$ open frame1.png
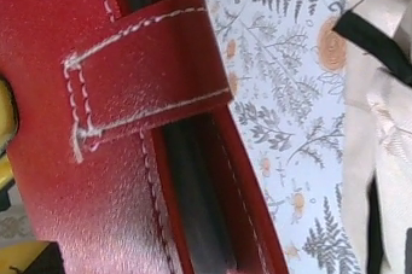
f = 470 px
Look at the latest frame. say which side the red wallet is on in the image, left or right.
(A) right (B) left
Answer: (B) left
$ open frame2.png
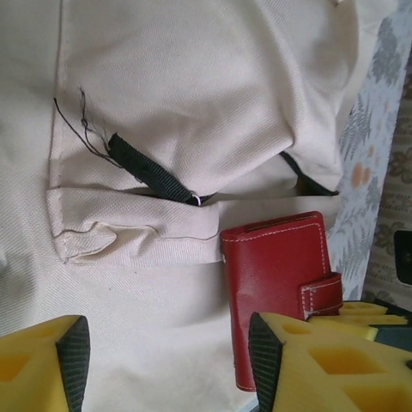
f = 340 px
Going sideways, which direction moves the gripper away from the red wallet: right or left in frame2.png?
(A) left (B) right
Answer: (A) left
